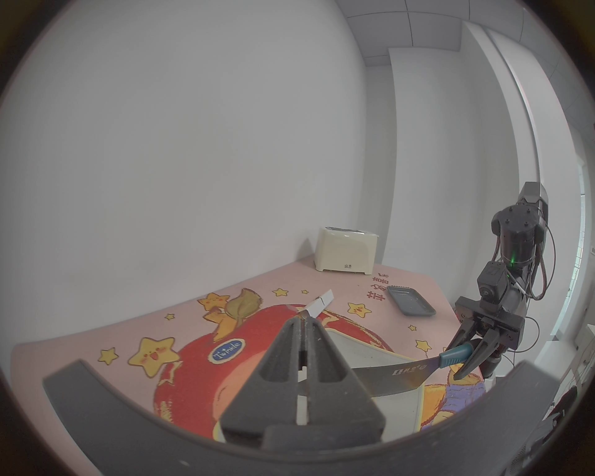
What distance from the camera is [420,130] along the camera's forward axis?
1.002m

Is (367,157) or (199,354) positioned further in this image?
(367,157)

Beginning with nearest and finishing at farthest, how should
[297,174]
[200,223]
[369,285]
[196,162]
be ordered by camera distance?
[196,162], [200,223], [369,285], [297,174]

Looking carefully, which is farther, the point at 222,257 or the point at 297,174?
the point at 297,174

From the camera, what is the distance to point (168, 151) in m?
0.225

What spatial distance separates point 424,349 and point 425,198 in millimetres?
1269

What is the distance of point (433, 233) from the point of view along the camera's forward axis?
1.095 meters

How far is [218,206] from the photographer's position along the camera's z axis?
0.346 metres

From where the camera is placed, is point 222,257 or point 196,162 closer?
point 196,162

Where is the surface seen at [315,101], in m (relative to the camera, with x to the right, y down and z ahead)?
(0.066, -0.592, 0.570)

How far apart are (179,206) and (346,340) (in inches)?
15.94

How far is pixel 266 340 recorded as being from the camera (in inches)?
9.76

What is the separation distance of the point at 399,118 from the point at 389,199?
2.377ft

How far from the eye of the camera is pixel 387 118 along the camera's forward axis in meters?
1.111

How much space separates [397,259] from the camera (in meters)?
1.268

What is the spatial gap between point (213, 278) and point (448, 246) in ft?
5.205

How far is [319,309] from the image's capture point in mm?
342

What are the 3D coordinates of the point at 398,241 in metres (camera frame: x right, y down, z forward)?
(0.825, 0.023, 1.241)

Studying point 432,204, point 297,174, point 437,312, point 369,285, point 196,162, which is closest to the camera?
point 196,162

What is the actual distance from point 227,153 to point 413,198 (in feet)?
4.433

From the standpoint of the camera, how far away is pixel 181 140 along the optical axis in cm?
23.9

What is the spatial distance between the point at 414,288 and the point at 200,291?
67.6 cm

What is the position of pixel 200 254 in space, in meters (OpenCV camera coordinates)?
(-0.221, 0.036, 0.327)
